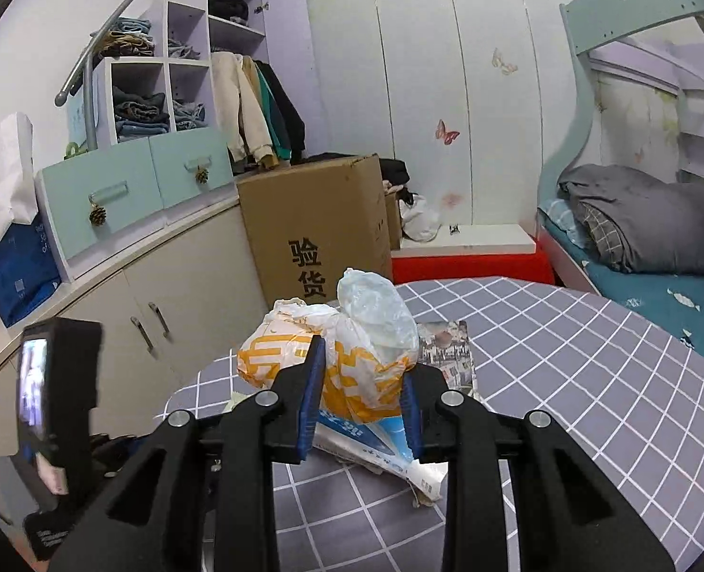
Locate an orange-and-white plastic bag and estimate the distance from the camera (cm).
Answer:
[339, 362], 11.0 cm

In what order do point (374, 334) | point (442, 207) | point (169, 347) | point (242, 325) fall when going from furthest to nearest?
point (442, 207) → point (242, 325) → point (169, 347) → point (374, 334)

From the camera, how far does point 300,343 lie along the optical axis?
0.434 ft

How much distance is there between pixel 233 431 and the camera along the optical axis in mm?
65

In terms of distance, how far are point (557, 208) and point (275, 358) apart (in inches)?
59.42

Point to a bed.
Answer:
[651, 290]

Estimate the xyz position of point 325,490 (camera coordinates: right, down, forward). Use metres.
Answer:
(-0.018, 0.135, 0.158)

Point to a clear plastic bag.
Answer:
[377,310]

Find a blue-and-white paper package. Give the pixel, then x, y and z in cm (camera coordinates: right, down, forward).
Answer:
(382, 445), at (1.6, 8.6, 14.0)

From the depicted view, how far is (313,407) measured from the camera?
87 millimetres

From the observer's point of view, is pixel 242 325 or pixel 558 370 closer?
pixel 558 370

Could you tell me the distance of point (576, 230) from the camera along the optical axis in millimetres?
989

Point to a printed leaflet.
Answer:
(449,353)

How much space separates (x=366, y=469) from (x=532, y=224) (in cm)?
160.4

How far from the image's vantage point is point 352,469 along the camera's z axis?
17.1 cm

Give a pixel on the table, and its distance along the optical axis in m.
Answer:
(596, 381), 0.176 m

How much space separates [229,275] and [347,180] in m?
0.506

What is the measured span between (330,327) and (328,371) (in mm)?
18

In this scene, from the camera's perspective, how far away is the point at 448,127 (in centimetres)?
124.8

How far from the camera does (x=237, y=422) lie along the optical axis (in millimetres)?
69

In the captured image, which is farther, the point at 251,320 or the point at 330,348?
the point at 251,320

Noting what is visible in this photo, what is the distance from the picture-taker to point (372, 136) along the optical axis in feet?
4.491

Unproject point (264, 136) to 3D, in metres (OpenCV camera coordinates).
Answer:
(-0.347, -0.579, 1.006)
